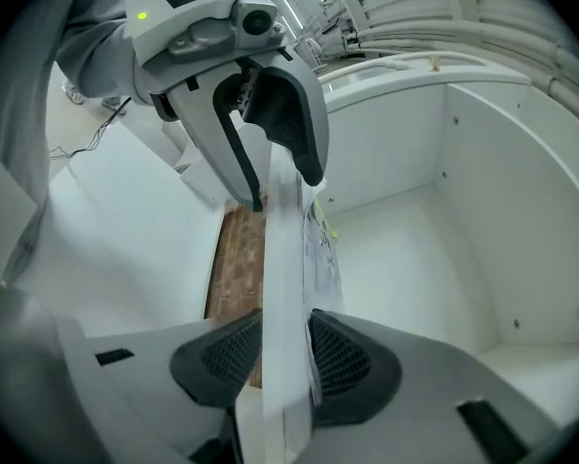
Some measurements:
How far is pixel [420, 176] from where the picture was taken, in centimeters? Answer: 28.3
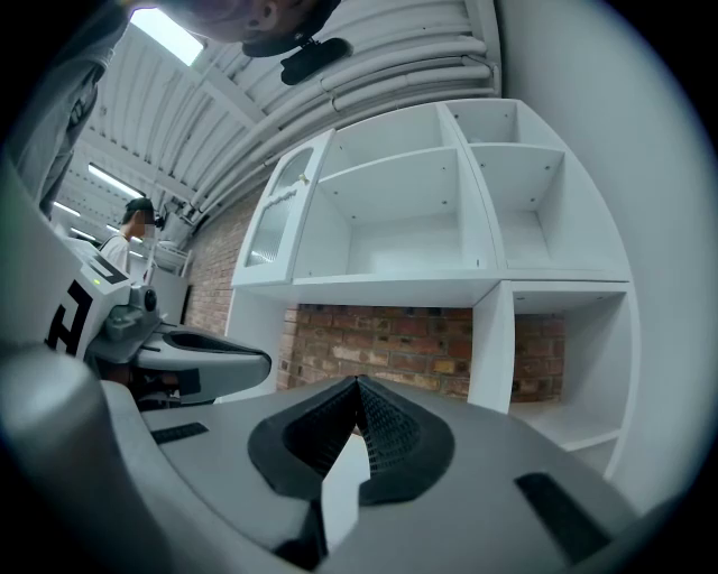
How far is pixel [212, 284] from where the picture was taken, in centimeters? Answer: 129.0
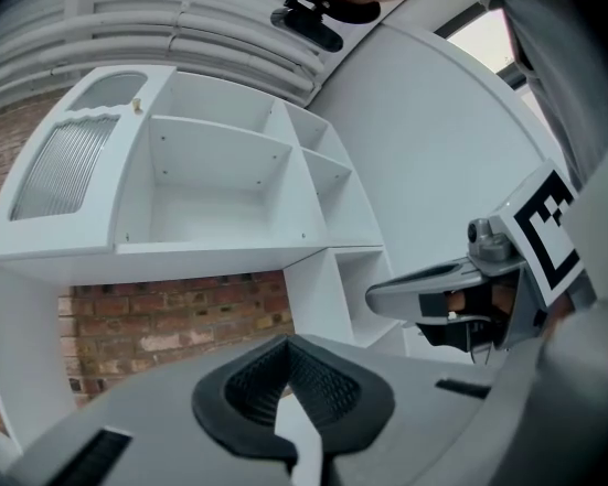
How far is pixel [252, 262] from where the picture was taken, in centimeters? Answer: 37.8
